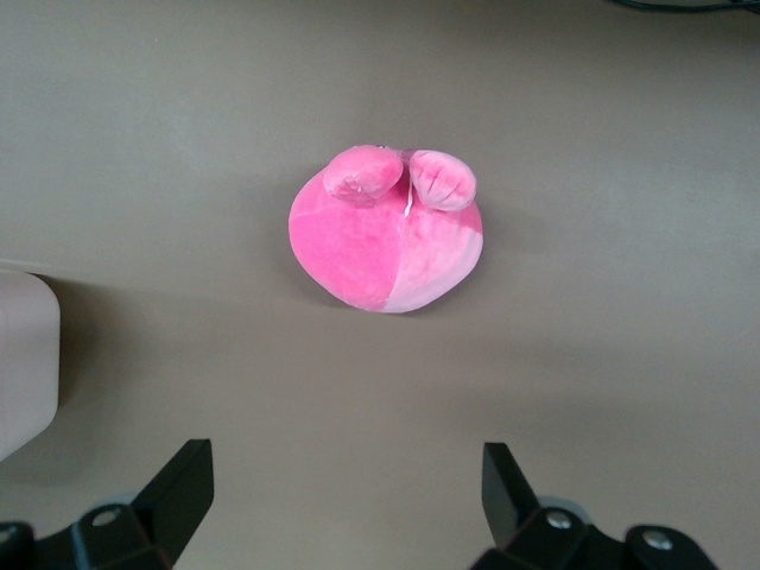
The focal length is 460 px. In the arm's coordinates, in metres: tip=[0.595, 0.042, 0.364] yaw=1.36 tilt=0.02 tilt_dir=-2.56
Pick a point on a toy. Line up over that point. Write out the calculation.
Toy: at (387, 233)
Spot straight below the gripper: (375, 307)
Offset right in the picture ≈ 0.013 m
Offset up in the picture ≈ 0.082 m
Picture right, in the arm's axes = (cos(yaw), sin(yaw)) = (cos(1.36), sin(1.36)) = (0.209, 0.978)
Picture up, in the arm's axes = (-sin(yaw), cos(yaw)) = (-0.978, 0.209)
Move = offset right * picture right + offset up * picture up = 0.013 * (0.209, 0.978) + 0.082 * (-0.978, 0.209) = (-0.077, 0.030) m
Goal = tip + move = (0.595, 0.042) + (-0.077, 0.030) = (0.518, 0.072) m
Length of the move = sqrt((-0.077)^2 + 0.030^2) = 0.083 m
Lined up before the move (within 0.02 m)? 0.083 >= 0.02, so no
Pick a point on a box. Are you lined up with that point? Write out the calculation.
Box: at (24, 356)
Spot straight below the gripper: (375, 307)
Offset right in the picture ≈ -0.347 m
Offset up in the picture ≈ -0.035 m
Picture right, in the arm's axes = (cos(yaw), sin(yaw)) = (cos(1.36), sin(1.36)) = (0.209, 0.978)
Picture up, in the arm's axes = (-sin(yaw), cos(yaw)) = (-0.978, 0.209)
Move = offset right * picture right + offset up * picture up = -0.347 * (0.209, 0.978) + (-0.035) * (-0.978, 0.209) = (-0.038, -0.347) m
Goal = tip + move = (0.595, 0.042) + (-0.038, -0.347) = (0.557, -0.305) m
Length of the move = sqrt((-0.038)^2 + (-0.347)^2) = 0.349 m
Lined up (within 0.02 m)? 0.349 >= 0.02, so no
